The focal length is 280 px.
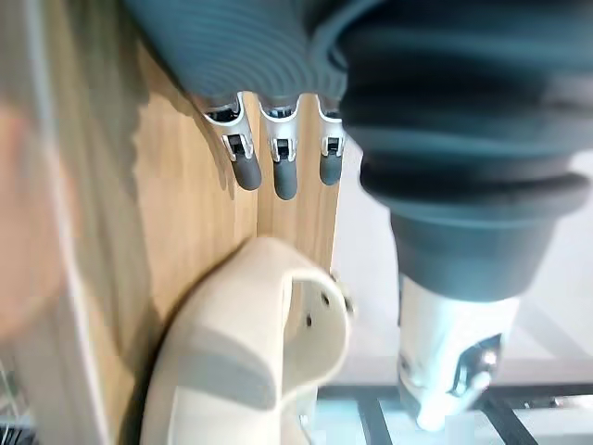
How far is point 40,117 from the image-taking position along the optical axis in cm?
3.9

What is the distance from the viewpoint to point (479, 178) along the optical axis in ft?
0.142

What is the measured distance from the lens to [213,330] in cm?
8.5

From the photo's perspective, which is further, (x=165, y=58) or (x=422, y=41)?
(x=165, y=58)

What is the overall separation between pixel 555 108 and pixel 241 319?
93mm

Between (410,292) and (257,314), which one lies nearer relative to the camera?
(410,292)

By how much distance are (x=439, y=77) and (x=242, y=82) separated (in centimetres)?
4.5

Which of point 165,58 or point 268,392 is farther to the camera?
point 268,392

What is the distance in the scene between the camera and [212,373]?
0.239ft

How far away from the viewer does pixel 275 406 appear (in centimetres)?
8.2

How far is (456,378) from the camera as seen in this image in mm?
68

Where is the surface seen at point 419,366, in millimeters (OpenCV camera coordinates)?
(29, 35, 72)

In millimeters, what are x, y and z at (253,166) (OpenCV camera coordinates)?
(-25, -31, 135)

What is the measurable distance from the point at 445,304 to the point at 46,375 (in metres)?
0.080

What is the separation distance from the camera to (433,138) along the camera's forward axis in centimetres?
4.2

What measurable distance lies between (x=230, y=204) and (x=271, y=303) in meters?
0.058

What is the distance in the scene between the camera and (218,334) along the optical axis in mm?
85

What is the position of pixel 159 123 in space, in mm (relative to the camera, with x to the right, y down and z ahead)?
(-35, -26, 67)

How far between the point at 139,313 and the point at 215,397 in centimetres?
3.2

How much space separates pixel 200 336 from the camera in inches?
3.14

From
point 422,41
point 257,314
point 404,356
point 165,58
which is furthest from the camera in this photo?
point 257,314

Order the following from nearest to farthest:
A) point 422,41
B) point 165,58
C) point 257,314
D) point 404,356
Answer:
point 422,41
point 165,58
point 404,356
point 257,314
